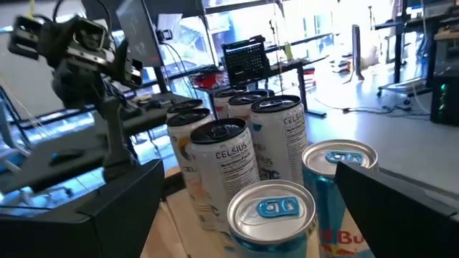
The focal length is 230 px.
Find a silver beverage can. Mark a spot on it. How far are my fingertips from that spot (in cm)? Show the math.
Where the fingertips would meet: at (257, 169), depth ~ 10.9 cm
Silver beverage can: at (222, 146), depth ~ 19.1 cm
Forward = object depth - fingertip depth = 19.1 - 10.9 = 8.2 cm
Right of the fingertips ~ -2.0 cm
Down from the fingertips ~ -0.4 cm
Distance = sqrt(forward**2 + right**2 + down**2) = sqrt(8.2**2 + (-2.0)**2 + (-0.4)**2) = 8.4 cm
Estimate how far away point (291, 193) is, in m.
0.146
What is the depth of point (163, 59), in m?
1.001
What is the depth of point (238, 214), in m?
0.140
